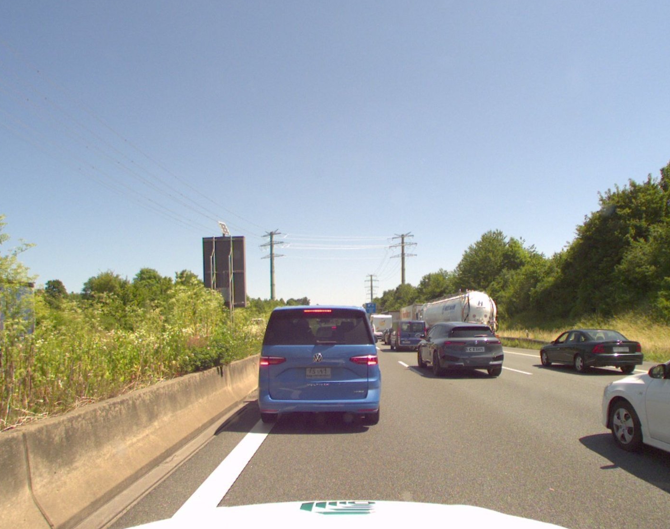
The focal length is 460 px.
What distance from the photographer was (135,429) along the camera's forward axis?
504 centimetres

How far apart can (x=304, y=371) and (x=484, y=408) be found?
3693 millimetres

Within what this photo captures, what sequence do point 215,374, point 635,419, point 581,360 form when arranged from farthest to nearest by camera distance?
point 581,360
point 215,374
point 635,419

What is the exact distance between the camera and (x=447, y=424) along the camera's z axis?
692cm

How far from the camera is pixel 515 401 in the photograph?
9091mm

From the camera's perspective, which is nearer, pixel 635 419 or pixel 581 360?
pixel 635 419

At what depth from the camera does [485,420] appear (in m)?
7.24

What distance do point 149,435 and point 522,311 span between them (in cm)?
5472

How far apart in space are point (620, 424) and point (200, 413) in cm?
584

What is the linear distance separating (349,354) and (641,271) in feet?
113

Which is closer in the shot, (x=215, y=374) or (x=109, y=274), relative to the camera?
(x=215, y=374)

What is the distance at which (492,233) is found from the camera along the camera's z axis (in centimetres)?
7413

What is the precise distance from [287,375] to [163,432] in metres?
1.85

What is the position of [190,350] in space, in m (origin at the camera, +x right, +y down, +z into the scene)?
(-2.52, 1.49, 7.90)

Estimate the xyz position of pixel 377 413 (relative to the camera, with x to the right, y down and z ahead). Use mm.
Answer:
(650, 2255, 6819)

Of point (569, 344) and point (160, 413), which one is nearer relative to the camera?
point (160, 413)

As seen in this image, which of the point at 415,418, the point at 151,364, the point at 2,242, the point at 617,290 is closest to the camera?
the point at 2,242

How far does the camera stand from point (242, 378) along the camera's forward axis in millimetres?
10335

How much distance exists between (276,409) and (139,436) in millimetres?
2026

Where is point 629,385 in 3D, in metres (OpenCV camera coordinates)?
(3.50, 1.43, 5.39)

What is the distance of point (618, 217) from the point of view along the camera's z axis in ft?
122

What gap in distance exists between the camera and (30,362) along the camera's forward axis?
13.5ft

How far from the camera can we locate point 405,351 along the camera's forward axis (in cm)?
2818
